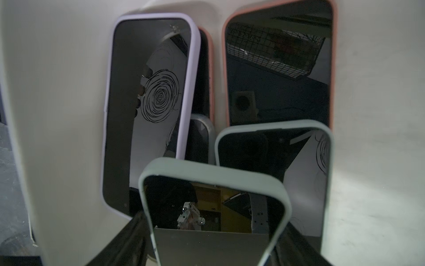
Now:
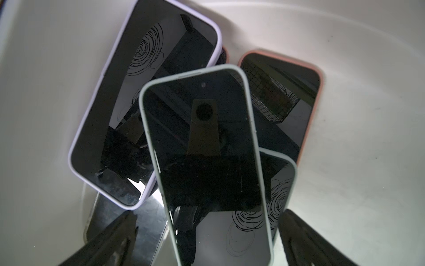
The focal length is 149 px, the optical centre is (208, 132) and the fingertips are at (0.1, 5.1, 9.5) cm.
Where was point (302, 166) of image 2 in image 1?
[339, 121]
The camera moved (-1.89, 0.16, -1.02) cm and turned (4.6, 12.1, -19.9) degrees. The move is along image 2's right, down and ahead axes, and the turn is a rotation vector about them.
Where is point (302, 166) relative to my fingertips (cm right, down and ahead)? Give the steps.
In image 1: (339, 121)
Lens distortion: small
With the camera's turn undone = (339, 121) rotated by (-4.6, -12.1, 19.9) degrees = (287, 168)
Shift in x = 287 − 302 = -15 px
Pixels from centre = 287 − 208 = 79 px
Depth = (focal length × move right − pixels from centre × move ahead) / shift = (149 × (-1.89) − 79 × (-1.02)) / (-15) = (-281.61 − (-80.58)) / (-15) = -201.03 / (-15) = 13.4 cm
Right of the camera ≈ 8.5 cm
Down from the camera ≈ 2.8 cm
From the fingertips = (right, down, depth) − fingertips = (8.5, 2.8, 13.4) − (0.1, 5.1, 9.5) = (8.4, -2.3, 3.9) cm
Would closing now pinch that exact spot? no
